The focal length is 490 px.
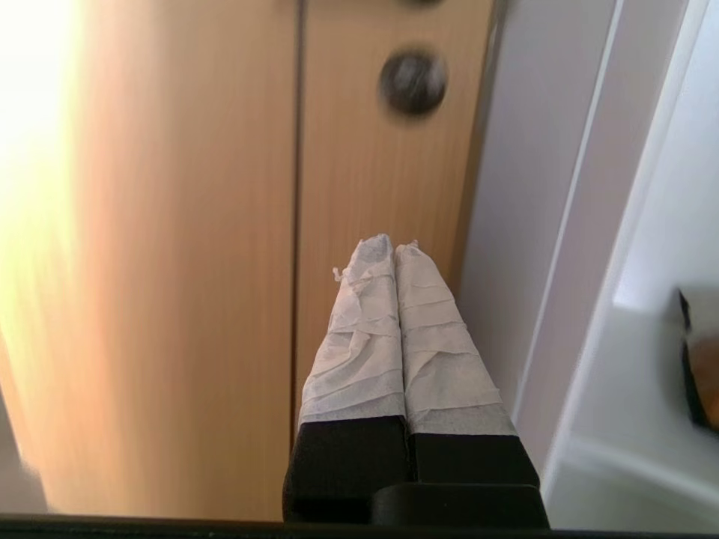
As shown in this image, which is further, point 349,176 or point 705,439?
point 705,439

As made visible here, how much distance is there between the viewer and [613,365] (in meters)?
0.796

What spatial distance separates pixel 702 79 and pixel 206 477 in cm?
102.3

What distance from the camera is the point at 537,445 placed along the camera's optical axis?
0.544m

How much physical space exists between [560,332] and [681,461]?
0.940 ft

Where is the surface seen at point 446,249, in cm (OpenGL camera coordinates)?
(7.4, 1.7, -42.0)

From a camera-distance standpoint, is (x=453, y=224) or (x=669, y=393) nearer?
(x=453, y=224)

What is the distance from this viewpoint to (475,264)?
0.524m

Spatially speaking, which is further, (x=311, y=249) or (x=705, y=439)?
(x=705, y=439)

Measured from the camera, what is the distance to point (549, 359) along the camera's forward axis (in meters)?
0.513

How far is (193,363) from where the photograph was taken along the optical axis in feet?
1.750

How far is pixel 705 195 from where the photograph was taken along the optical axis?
35.87 inches

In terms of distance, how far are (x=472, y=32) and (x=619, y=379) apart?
24.04 inches

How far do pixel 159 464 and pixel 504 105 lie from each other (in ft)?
1.961

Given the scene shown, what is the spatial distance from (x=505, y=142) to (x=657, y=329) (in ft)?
2.105

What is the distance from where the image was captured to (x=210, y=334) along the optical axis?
1.669ft

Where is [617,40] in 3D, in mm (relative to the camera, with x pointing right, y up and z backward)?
(216, 193, -421)

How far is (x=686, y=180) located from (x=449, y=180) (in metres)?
0.745

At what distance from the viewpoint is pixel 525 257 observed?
49.8 centimetres

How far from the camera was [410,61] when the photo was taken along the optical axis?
1.277 ft

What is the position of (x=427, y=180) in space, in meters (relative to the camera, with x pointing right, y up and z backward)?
(0.056, 0.073, -0.410)
